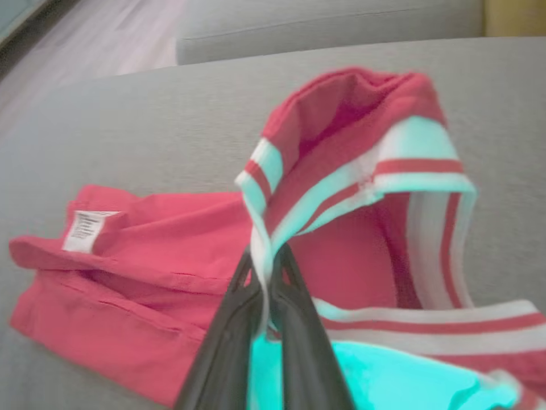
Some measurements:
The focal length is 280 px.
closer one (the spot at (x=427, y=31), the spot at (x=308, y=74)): the spot at (x=308, y=74)
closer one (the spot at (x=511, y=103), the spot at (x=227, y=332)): the spot at (x=227, y=332)
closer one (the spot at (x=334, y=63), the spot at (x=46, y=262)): the spot at (x=46, y=262)
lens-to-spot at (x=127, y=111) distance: 384 millimeters
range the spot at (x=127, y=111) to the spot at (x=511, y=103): 425 millimeters
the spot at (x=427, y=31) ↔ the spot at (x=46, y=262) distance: 583 millimeters
